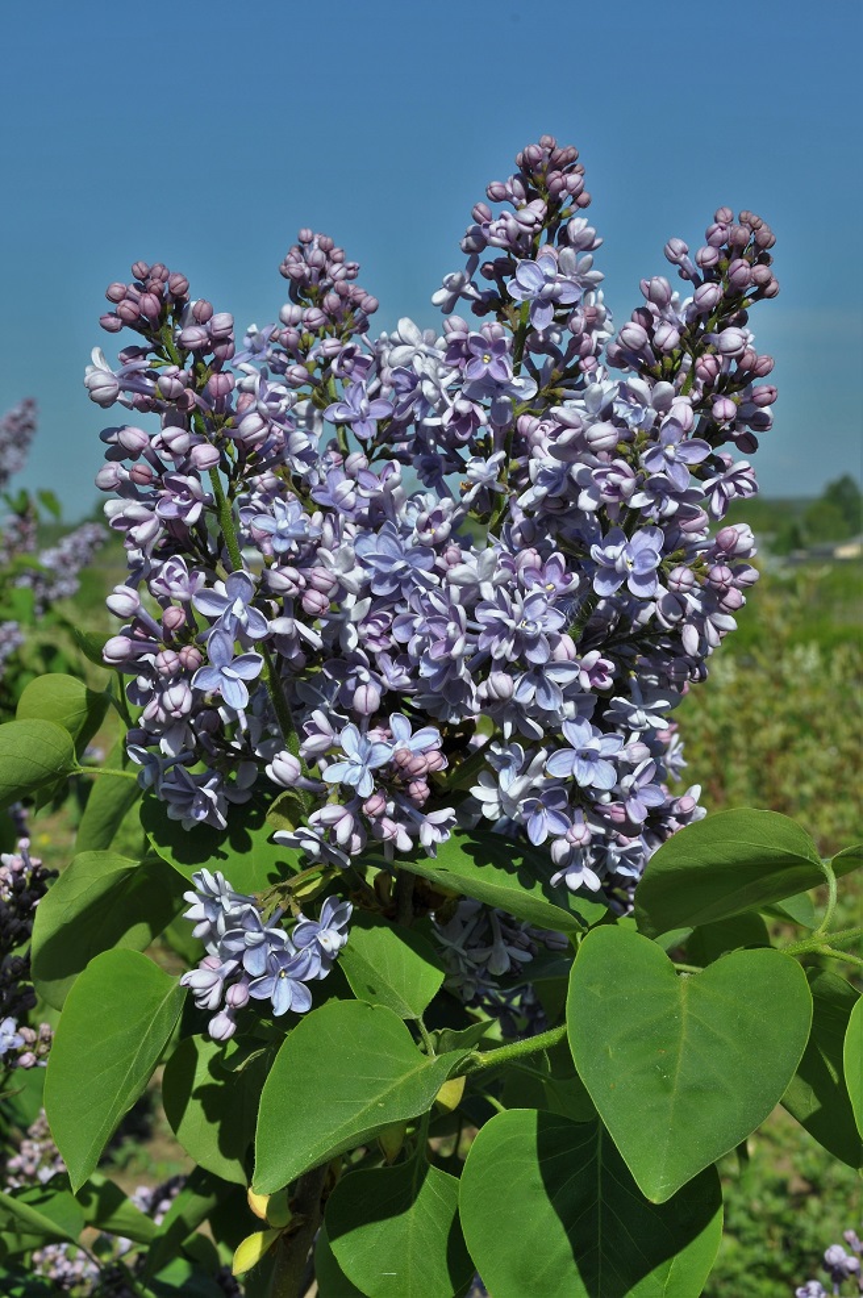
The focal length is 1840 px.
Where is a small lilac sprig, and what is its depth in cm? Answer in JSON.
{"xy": [257, 952], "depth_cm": 62.5}
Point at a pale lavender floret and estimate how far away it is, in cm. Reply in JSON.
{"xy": [394, 562], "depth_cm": 62.4}
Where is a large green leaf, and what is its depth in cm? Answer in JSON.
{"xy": [683, 1050], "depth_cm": 56.7}
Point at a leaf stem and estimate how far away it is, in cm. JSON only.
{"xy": [513, 1051], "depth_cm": 61.0}
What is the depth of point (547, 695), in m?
0.618
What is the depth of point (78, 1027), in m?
0.643
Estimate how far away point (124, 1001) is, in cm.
65.6
